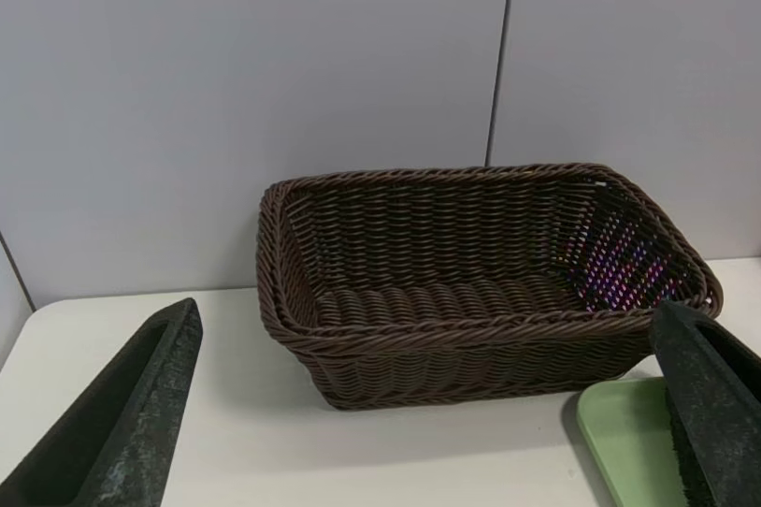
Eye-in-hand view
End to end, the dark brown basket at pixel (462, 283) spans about 29.5 cm.
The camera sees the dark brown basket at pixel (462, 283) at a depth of 53.8 cm.
